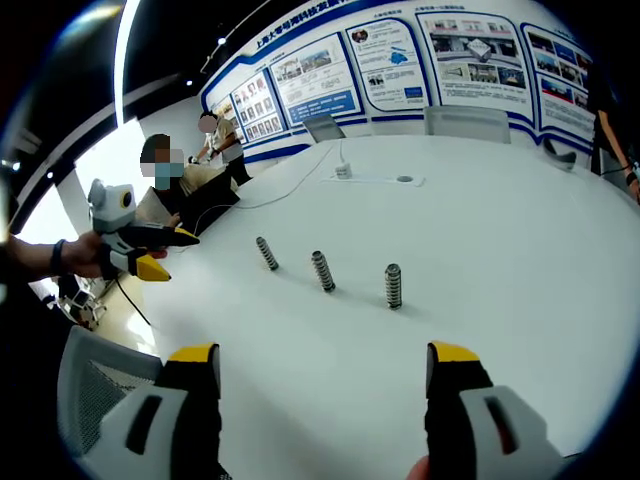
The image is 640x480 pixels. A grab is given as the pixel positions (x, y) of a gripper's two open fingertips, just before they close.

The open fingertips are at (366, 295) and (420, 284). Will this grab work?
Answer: Yes

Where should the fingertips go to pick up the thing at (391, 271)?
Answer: [[380, 308], [404, 273]]

